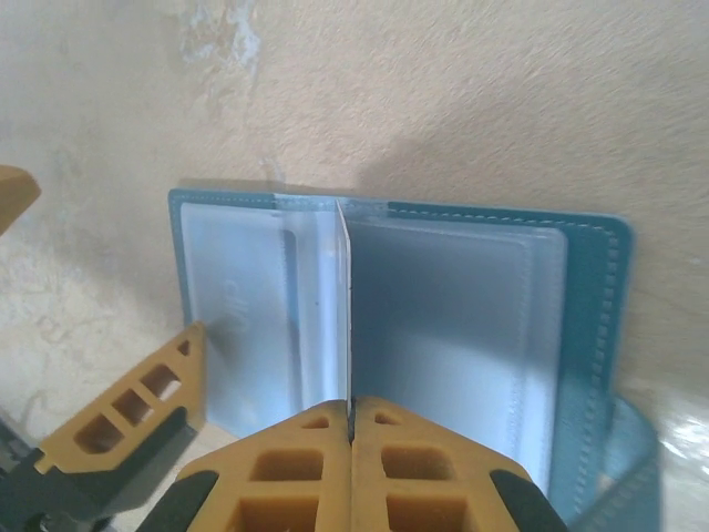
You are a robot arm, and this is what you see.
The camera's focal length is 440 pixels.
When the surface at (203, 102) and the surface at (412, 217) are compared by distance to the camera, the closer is the surface at (412, 217).
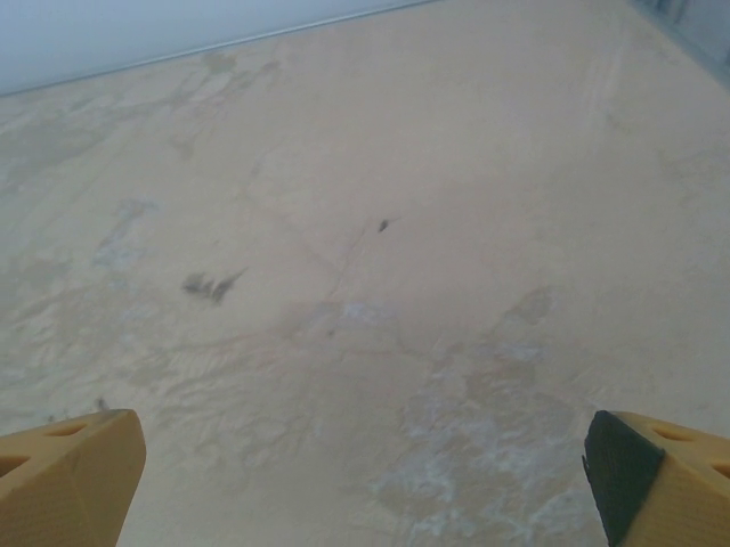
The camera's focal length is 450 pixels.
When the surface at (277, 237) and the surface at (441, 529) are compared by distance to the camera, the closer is the surface at (441, 529).
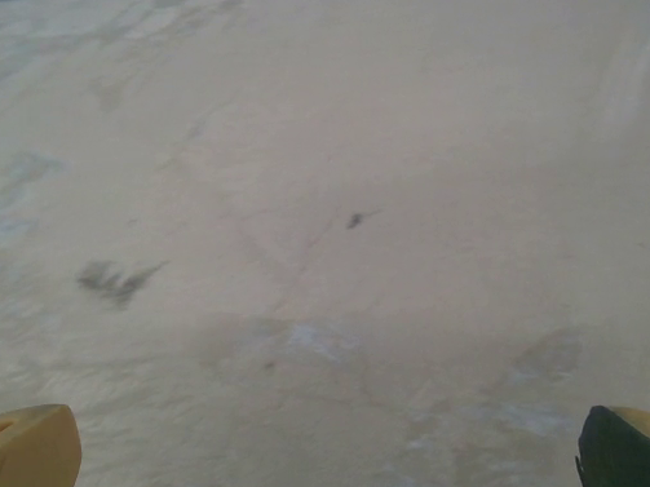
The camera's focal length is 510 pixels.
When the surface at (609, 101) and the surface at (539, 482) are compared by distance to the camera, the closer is the surface at (539, 482).
